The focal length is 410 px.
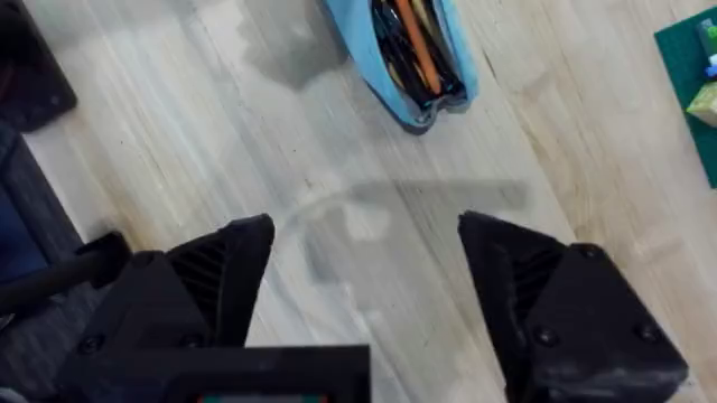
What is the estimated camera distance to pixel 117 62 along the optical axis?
0.408 m

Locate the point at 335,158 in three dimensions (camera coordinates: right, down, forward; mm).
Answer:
(-28, -37, 408)

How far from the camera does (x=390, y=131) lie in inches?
15.88

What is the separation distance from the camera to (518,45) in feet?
1.283

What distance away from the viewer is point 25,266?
1271 mm

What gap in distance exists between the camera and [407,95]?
36.8 cm

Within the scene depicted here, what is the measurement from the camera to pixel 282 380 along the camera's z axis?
0.093m

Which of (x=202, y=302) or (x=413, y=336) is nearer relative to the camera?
(x=202, y=302)

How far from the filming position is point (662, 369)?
8.9cm

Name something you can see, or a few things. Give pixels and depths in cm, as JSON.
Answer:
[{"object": "orange pen", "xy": [417, 48], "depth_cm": 35.2}]

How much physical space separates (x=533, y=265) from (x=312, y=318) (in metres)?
0.334

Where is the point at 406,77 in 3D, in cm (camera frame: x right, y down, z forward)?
(3.8, -10.5, 36.4)

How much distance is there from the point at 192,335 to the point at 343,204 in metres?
0.302

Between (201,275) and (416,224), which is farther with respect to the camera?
(416,224)

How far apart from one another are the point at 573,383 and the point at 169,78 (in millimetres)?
428

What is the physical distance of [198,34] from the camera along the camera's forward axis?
0.402m

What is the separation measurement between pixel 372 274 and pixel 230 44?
26.9 cm

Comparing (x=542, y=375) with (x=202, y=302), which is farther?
(x=202, y=302)
